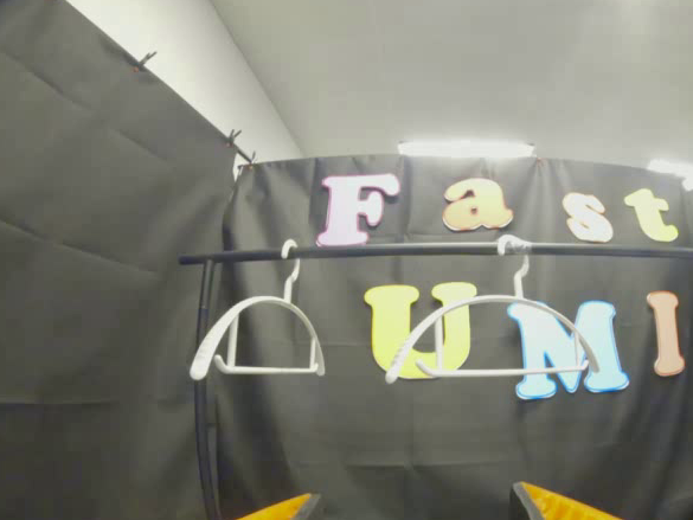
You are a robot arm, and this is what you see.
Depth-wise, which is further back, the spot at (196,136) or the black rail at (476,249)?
The spot at (196,136).

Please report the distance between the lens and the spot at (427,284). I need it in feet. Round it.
Approx. 4 ft.

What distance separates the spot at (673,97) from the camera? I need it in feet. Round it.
Approx. 5 ft.

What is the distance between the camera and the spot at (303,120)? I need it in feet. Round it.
Approx. 10 ft.

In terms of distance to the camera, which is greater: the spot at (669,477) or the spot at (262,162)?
The spot at (262,162).

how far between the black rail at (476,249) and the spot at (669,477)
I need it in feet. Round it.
Approx. 3 ft.

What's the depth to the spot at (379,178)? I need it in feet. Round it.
Approx. 5 ft.

